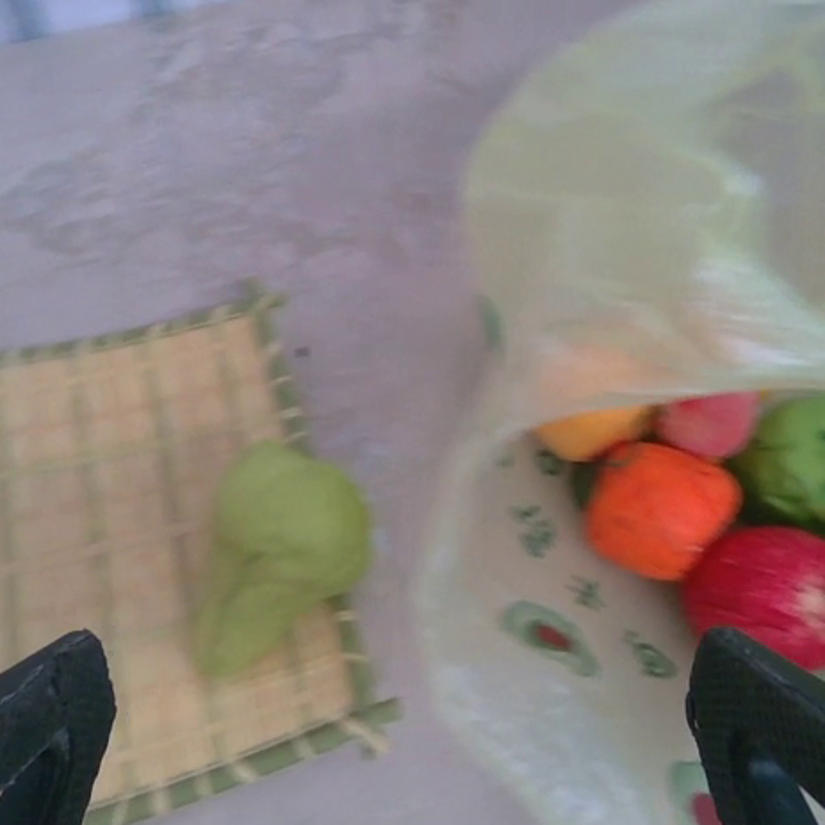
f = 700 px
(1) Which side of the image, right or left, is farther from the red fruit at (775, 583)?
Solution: left
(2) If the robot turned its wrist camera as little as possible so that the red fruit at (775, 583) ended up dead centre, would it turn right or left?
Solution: right
